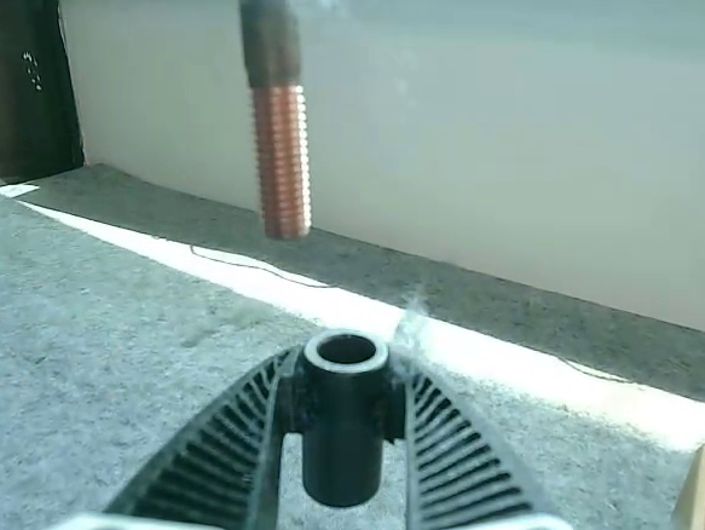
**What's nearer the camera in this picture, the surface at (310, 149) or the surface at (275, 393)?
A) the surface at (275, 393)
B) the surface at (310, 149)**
A

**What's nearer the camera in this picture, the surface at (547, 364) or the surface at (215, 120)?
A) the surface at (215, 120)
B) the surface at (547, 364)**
B

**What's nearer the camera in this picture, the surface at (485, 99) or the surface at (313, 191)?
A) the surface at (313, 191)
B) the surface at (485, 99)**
B

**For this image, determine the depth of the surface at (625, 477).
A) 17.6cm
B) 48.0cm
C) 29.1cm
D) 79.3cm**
C

